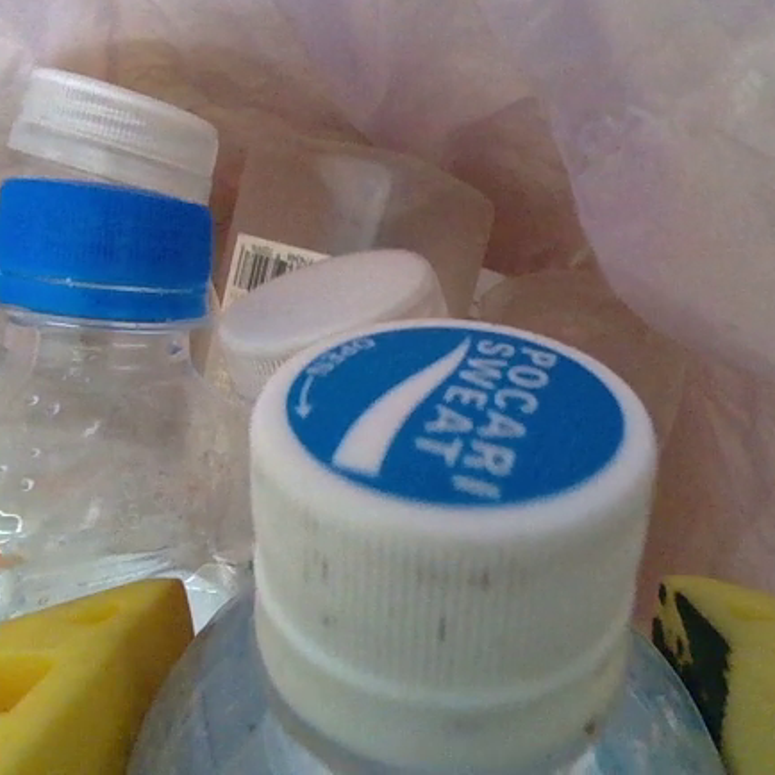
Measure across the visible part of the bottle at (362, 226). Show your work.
Physical span ~ 5.8 cm
Edge pixels: (233, 221), (490, 231)
Apparent span = sqrt((490 - 233)**2 + (231 - 221)**2) = 257 px
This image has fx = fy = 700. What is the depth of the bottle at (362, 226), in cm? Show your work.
Distance = focal length * physical span / apparent span = 700 * 5.8 / 257 = 15.8 cm
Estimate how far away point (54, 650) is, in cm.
7.1
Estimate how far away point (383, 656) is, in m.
0.060
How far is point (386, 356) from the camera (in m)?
0.074
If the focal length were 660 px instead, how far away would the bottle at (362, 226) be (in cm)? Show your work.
Distance = focal length * physical span / apparent span = 660 * 5.8 / 257 = 14.9 cm
